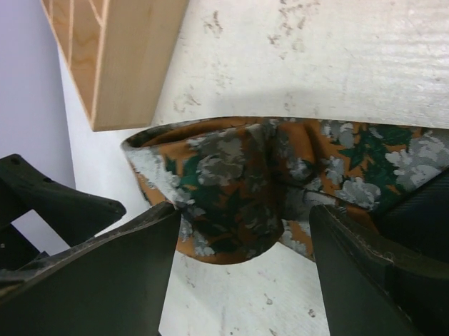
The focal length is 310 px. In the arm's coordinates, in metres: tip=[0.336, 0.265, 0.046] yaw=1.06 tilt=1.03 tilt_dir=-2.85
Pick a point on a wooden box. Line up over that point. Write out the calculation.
Wooden box: pixel (116, 35)
Going straight down, the gripper lands at: (243, 208)
Offset right in the picture ≈ -0.123 m
Offset up in the picture ≈ 0.094 m
Picture right, in the arm's axes = (cos(yaw), sin(yaw)) = (cos(1.06), sin(1.06)) = (0.489, 0.872)
Picture up, in the arm's axes = (-sin(yaw), cos(yaw)) = (-0.872, 0.489)
Move = offset right * picture right + offset up * picture up = -0.123 * (0.489, 0.872) + 0.094 * (-0.872, 0.489) = (-0.142, -0.061) m
Goal = tip + move = (0.336, 0.265) + (-0.142, -0.061) = (0.194, 0.204) m
Distance to move = sqrt((-0.142)^2 + (-0.061)^2) = 0.155 m
Lined up before moving (within 0.02 m)? 0.155 >= 0.02, so no
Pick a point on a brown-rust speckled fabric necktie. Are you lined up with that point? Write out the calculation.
Brown-rust speckled fabric necktie: pixel (244, 170)
Going straight down, the gripper lands at: (243, 208)
Offset right in the picture ≈ 0.006 m
Offset up in the picture ≈ 0.020 m
Picture right, in the arm's axes = (cos(yaw), sin(yaw)) = (cos(1.06), sin(1.06)) = (0.489, 0.872)
Picture up, in the arm's axes = (-sin(yaw), cos(yaw)) = (-0.872, 0.489)
Move = offset right * picture right + offset up * picture up = 0.006 * (0.489, 0.872) + 0.020 * (-0.872, 0.489) = (-0.015, 0.015) m
Goal = tip + move = (0.336, 0.265) + (-0.015, 0.015) = (0.321, 0.280) m
Distance to move = sqrt((-0.015)^2 + 0.015^2) = 0.021 m
Lined up (within 0.02 m)? 0.021 >= 0.02, so no
